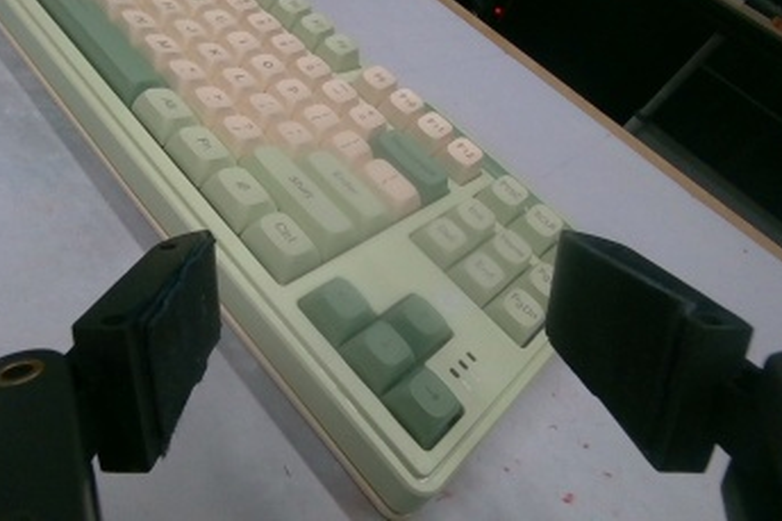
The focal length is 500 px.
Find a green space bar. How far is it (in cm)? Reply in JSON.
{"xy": [96, 37], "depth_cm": 19.4}
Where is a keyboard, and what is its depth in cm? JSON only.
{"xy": [269, 142], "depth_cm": 19.1}
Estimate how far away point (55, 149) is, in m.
0.186
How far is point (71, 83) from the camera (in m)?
0.187
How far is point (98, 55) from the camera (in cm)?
19.2
